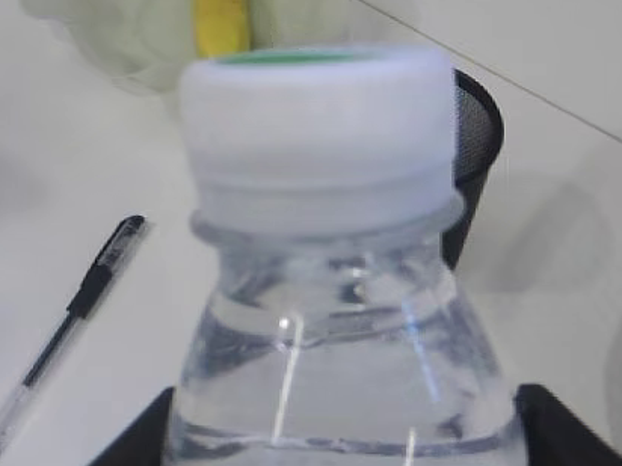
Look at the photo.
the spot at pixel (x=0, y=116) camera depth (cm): 50
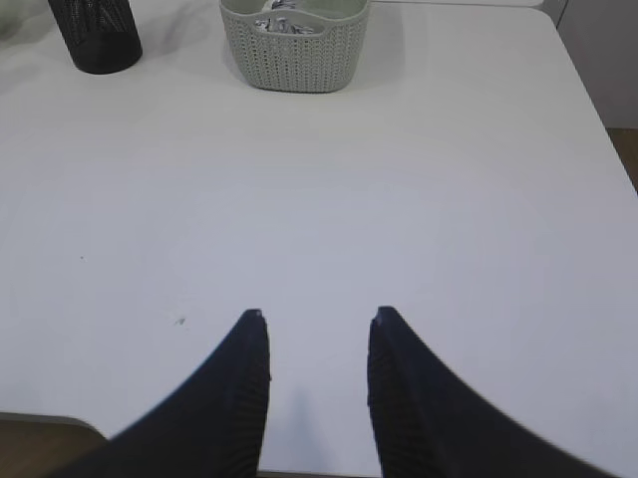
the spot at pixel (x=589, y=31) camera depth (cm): 128
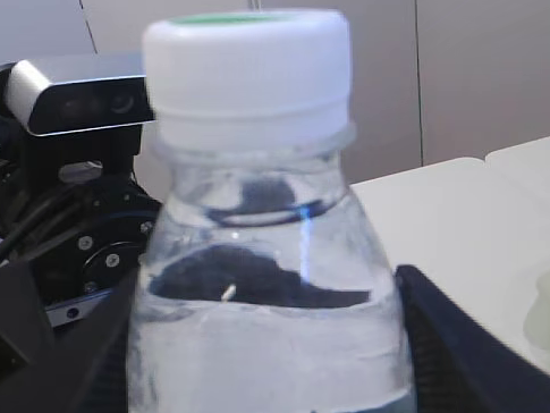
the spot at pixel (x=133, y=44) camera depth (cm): 130
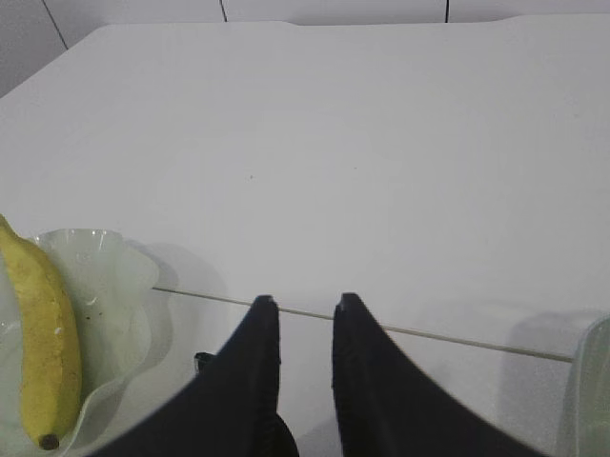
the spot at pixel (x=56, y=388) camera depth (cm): 32
